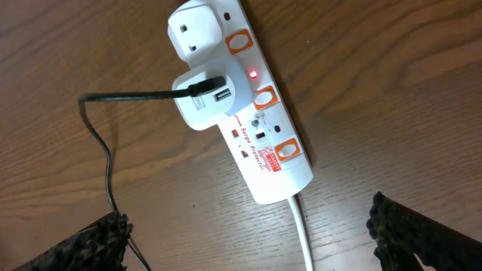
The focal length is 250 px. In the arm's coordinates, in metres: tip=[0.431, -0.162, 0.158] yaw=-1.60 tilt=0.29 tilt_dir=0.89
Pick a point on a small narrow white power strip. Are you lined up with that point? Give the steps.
Small narrow white power strip: pixel (209, 31)
Where the gripper would land: (275, 134)
Gap right in the image ≈ -0.060 m
Gap up in the image ≈ 0.091 m
Image right, in the arm's axes = (cos(yaw), sin(yaw)) = (cos(-1.60), sin(-1.60)) = (-0.029, -1.000)
Image up, in the arm's axes = (-sin(yaw), cos(yaw)) = (1.000, -0.029)
Move = gap right * image right + gap up * image up = -0.060 * (-0.029, -1.000) + 0.091 * (1.000, -0.029) = (0.093, 0.057) m
Goal = tip + move = (0.431, -0.162) + (0.093, 0.057) = (0.524, -0.105) m
Distance to move = sqrt(0.093^2 + 0.057^2) = 0.109 m
Lined up (within 0.02 m)? 0.109 >= 0.02, so no
